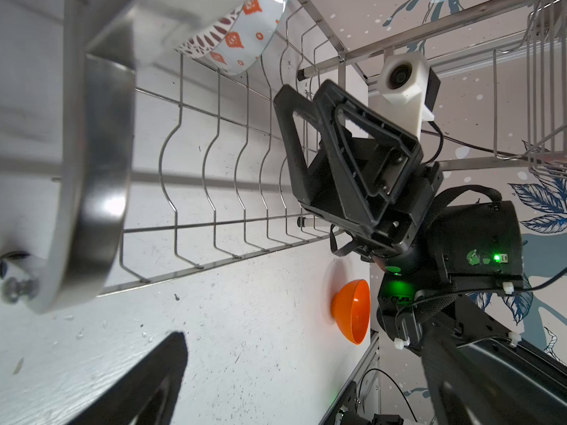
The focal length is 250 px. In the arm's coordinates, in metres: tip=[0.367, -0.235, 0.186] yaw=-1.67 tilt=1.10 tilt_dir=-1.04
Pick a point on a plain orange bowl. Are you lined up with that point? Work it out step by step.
Plain orange bowl: pixel (351, 300)
Going straight down, the gripper lands at: (106, 286)
Error right in the picture ≈ 0.356 m
Error up in the picture ≈ -0.085 m
Picture right, in the arm's axes = (cos(yaw), sin(yaw)) = (cos(-1.67), sin(-1.67)) = (-0.099, -0.995)
Picture up, in the arm's axes = (-sin(yaw), cos(yaw)) = (0.995, -0.099)
Move = error right × picture right + error up × picture up = 0.356 × (-0.099, -0.995) + (-0.085) × (0.995, -0.099) = (-0.120, -0.346) m
Goal = tip + move = (0.367, -0.235) + (-0.120, -0.346) = (0.247, -0.581) m
Length of the move = √((-0.120)² + (-0.346)²) = 0.366 m
Lined up (within 0.02 m)? 0.366 ≥ 0.02, so no
